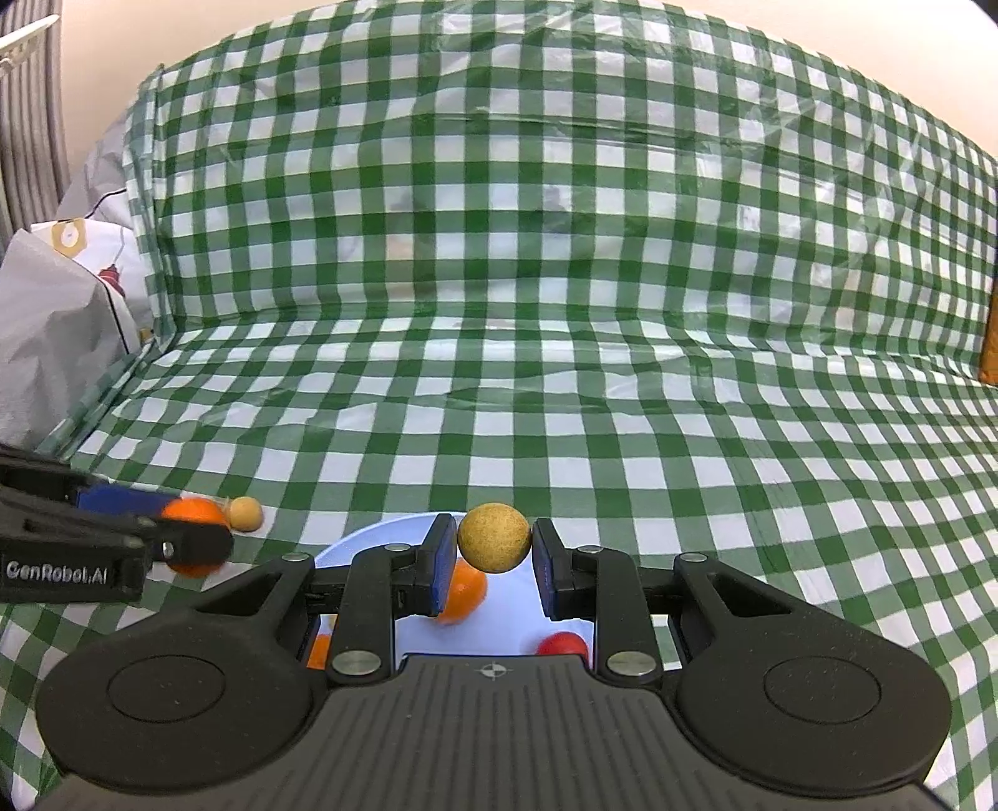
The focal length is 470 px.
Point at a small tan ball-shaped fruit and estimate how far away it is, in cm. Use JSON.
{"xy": [494, 538], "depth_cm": 13.3}
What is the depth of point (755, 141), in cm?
44.0
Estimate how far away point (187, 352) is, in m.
0.510
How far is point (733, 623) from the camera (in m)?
0.062
